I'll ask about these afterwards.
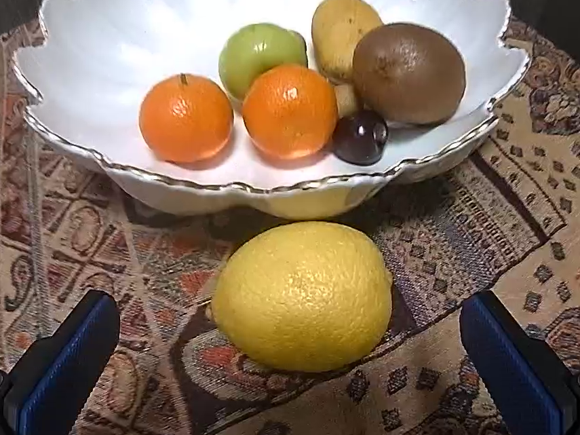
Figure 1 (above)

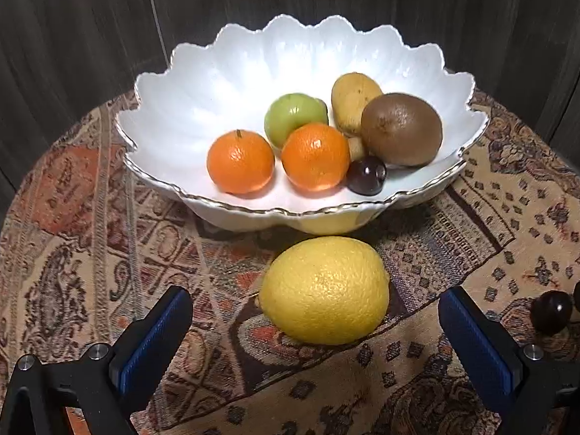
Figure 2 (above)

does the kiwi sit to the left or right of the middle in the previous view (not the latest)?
right
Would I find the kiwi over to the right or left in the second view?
right
